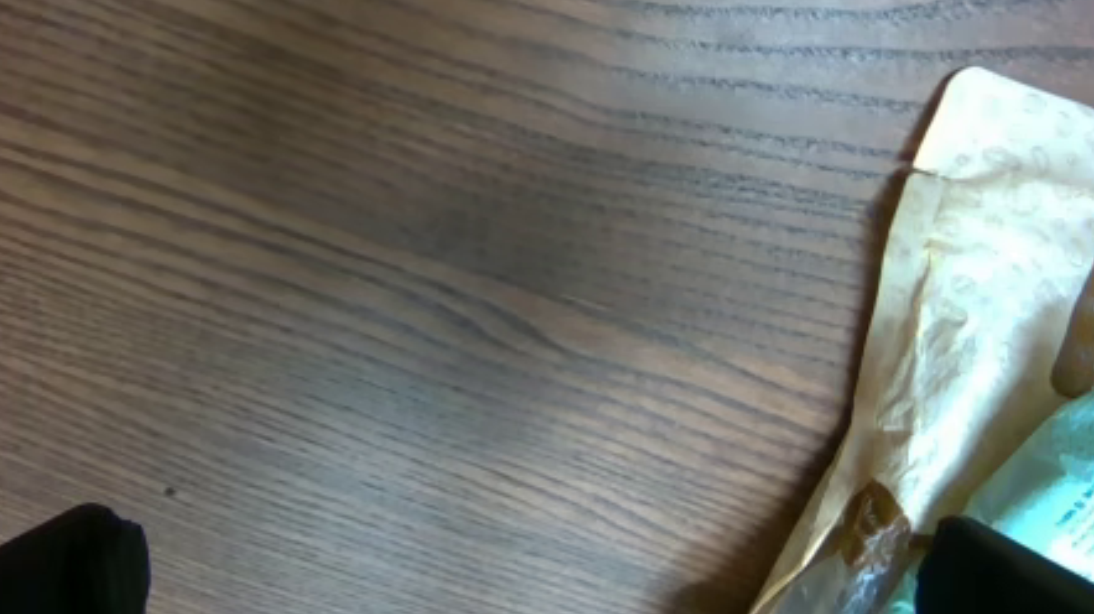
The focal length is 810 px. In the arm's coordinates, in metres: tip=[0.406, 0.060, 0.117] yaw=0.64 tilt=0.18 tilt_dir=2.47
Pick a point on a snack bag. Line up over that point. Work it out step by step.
Snack bag: pixel (1092, 253)
Going straight down, the gripper lands at: (538, 268)
Error right in the picture ≈ 0.131 m
Error up in the picture ≈ 0.011 m
Picture right, in the arm's axes = (cos(yaw), sin(yaw)) = (cos(0.64), sin(0.64)) = (0.802, 0.597)
Picture up, in the arm's axes = (-sin(yaw), cos(yaw)) = (-0.597, 0.802)
Move = error right · picture right + error up · picture up = 0.131 · (0.802, 0.597) + 0.011 · (-0.597, 0.802) = (0.098, 0.087) m
Target = tip + move = (0.406, 0.060) + (0.098, 0.087) = (0.504, 0.147) m
Distance to move = √(0.098² + 0.087²) = 0.131 m
Lined up before moving (within 0.02 m)? 0.131 ≥ 0.02, so no
